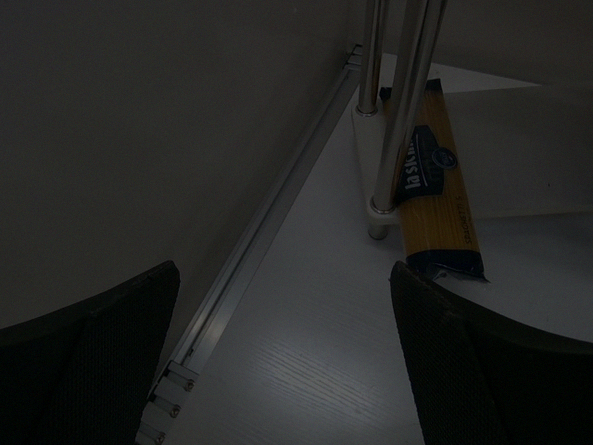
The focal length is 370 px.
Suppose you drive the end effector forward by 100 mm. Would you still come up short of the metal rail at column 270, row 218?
yes
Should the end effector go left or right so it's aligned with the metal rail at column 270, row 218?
left
